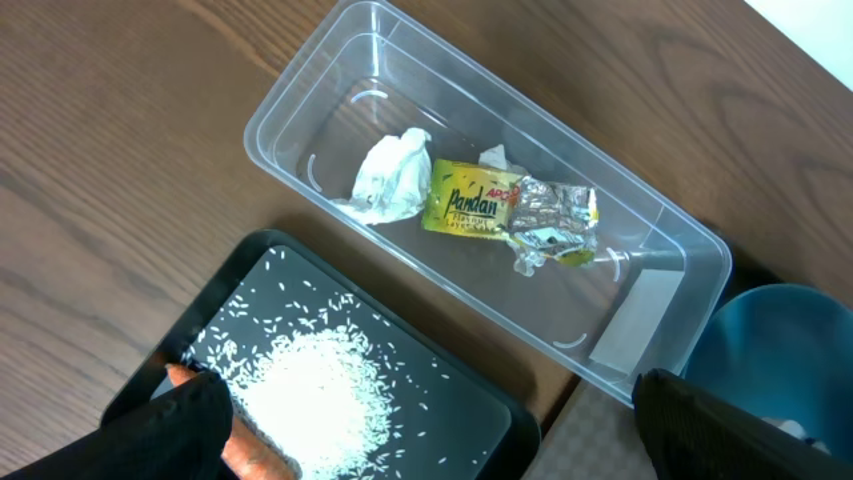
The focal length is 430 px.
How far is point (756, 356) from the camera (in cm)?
40.3
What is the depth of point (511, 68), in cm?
39.1
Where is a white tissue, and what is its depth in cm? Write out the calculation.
Position in the image: (392, 179)
Endpoints: (366, 158), (424, 200)
Size in pixels = √((424 - 366)² + (200 - 158)²) = 72 px
Real size ≈ 5.5 cm
Depth = focal length · real size / size in pixels = 430 · 5.5 / 72 = 32.8 cm
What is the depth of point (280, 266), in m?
0.344
